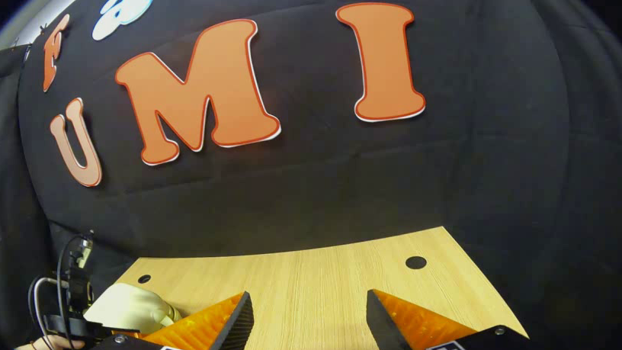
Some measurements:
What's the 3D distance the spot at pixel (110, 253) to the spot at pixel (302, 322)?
31.9 in
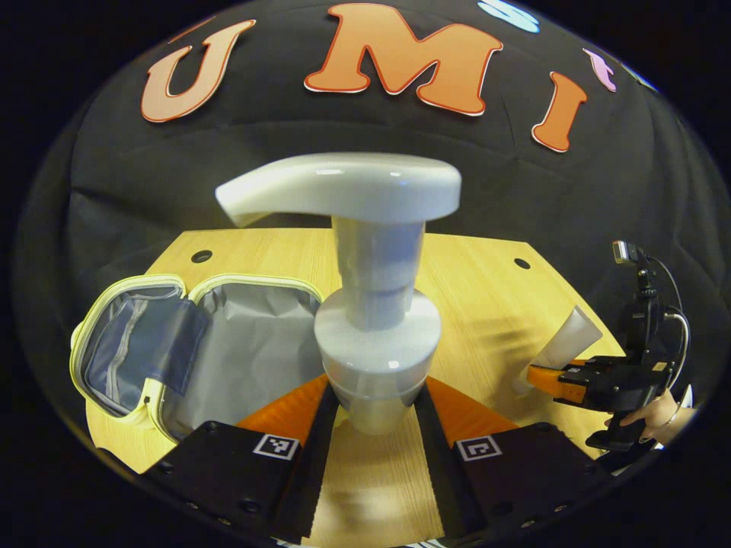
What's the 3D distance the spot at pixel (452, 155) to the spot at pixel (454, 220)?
8.3 in
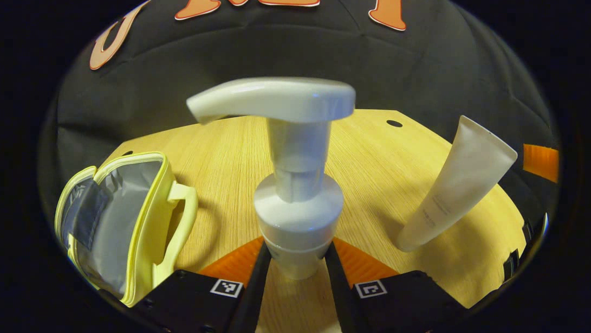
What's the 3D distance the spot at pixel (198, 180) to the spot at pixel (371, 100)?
24.0 in
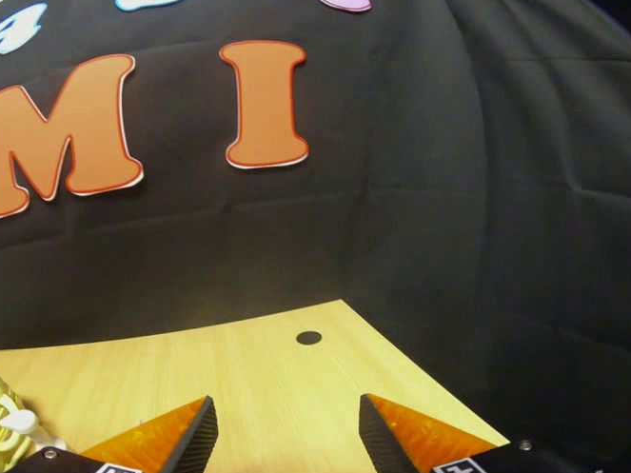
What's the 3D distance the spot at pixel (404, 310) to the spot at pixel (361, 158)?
18.3 in
